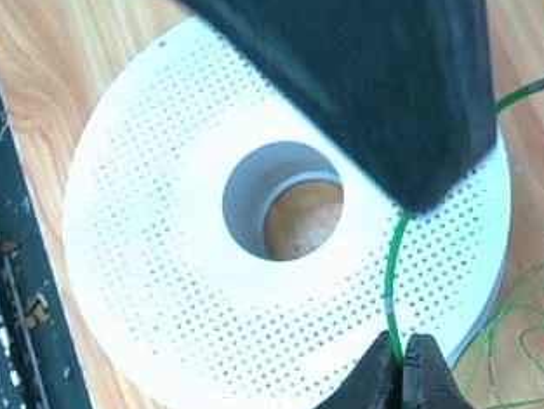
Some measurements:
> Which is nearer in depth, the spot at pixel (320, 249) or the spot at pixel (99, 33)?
the spot at pixel (320, 249)
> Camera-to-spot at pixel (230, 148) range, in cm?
34.9 cm
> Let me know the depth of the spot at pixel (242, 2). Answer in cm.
7.3 cm
